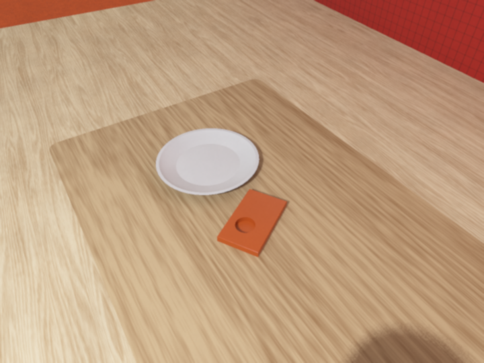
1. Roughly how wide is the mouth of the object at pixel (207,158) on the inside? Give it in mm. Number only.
128
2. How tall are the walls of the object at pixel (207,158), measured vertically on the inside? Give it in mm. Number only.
9
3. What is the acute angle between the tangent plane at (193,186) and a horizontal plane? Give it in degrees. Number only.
19
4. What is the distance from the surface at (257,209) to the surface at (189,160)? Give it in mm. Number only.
130
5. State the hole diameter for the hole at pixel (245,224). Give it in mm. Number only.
23
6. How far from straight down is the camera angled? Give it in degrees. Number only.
47
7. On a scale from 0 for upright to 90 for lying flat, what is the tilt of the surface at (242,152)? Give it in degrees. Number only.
70
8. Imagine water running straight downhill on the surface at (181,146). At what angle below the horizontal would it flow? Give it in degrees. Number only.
21
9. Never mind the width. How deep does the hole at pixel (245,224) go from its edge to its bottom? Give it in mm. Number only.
7
